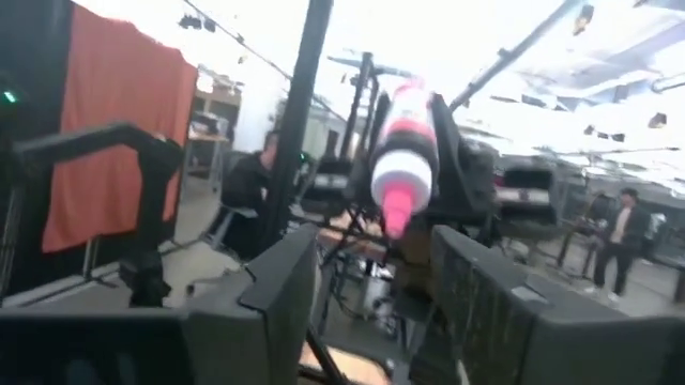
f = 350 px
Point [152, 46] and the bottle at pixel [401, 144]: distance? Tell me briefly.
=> approx 2.68 metres
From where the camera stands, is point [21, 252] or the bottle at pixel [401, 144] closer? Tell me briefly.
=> The bottle at pixel [401, 144], by the look of it.
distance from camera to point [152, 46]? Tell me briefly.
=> Estimated at 2.33 metres.
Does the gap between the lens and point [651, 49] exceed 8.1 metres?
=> No
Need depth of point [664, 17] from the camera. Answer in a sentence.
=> The camera is 2.82 metres from point [664, 17].
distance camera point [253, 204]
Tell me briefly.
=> Somewhere near 2.43 metres.
